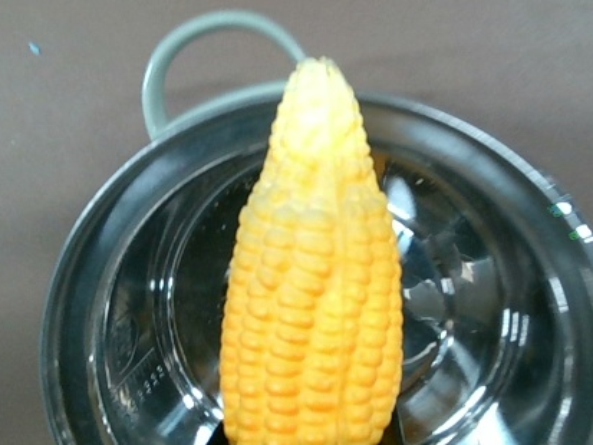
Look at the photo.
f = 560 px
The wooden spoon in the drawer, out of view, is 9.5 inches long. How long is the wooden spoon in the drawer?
9.5 inches

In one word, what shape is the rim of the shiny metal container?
Round

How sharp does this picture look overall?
It looks a bit soft and blurry, with low image quality.

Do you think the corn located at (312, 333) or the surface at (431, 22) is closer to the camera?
The corn located at (312, 333), by the look of it.

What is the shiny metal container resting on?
A brownish-grey surface

